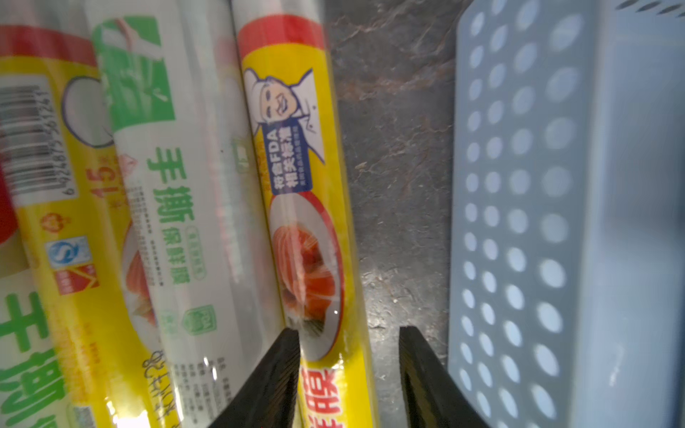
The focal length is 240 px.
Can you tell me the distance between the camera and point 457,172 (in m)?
0.141

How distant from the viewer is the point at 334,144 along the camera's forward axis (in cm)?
10.1

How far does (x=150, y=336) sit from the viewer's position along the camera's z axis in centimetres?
9.8

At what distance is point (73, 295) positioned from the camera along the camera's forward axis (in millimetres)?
87

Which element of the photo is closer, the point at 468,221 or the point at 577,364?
the point at 577,364

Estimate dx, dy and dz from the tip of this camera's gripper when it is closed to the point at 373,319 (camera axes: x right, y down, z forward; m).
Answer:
(0.018, 0.013, 0.052)

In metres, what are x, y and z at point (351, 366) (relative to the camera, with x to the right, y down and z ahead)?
(0.003, 0.066, 0.107)

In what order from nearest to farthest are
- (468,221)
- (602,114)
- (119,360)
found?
(602,114)
(119,360)
(468,221)

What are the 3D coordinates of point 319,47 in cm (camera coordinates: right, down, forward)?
(-1.0, -6.1, 9.7)

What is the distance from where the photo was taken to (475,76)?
12.4cm

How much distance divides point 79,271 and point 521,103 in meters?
0.179

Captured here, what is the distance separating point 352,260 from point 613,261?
84 millimetres

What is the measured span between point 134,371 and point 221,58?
0.120 meters

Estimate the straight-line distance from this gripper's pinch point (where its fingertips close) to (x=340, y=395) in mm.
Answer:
29

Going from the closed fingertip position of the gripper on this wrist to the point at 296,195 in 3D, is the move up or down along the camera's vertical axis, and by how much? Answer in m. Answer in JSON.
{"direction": "up", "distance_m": 0.056}

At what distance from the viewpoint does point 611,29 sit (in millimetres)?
66

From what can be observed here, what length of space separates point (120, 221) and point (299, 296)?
76mm

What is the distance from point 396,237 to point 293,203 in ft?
0.239

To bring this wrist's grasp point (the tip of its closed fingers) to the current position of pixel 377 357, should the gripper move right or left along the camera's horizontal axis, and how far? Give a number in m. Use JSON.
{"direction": "right", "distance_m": 0.020}

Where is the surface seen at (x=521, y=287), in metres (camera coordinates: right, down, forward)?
(0.071, 0.030, 0.096)

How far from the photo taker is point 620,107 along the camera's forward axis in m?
0.066

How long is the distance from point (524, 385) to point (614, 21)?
0.118 m

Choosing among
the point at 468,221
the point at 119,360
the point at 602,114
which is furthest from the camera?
the point at 468,221

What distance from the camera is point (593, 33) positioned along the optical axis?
0.069 meters

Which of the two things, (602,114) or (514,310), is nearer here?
(602,114)

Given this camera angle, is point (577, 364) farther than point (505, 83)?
No

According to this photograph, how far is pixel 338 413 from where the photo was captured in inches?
4.20
